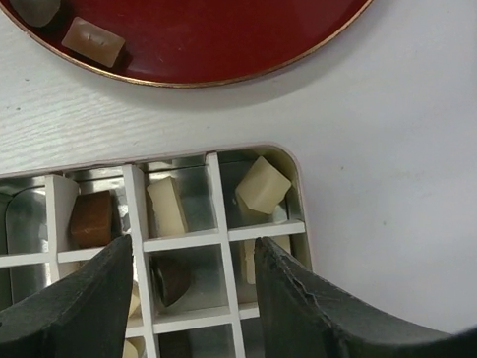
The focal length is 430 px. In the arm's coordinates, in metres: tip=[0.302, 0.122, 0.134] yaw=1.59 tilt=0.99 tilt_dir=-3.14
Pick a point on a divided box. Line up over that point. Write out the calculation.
Divided box: pixel (13, 262)
Where the gripper would land: (191, 244)
Error right in the image: about -0.094 m
Error up in the image: about -0.009 m
Image right, in the arm's axes = (cos(yaw), sin(yaw)) = (cos(1.59), sin(1.59)) = (-0.019, 1.000)
Image up, in the arm's axes = (-sin(yaw), cos(yaw)) = (-1.000, -0.019)
Move = error right * image right + error up * image up = -0.094 * (-0.019, 1.000) + (-0.009) * (-1.000, -0.019) = (0.011, -0.094) m
Goal = tip + move = (0.302, 0.122) + (0.011, -0.094) = (0.313, 0.028) m
Length of the move = sqrt(0.011^2 + (-0.094)^2) = 0.095 m
Lined up already (within 0.02 m)? 0.095 >= 0.02, so no
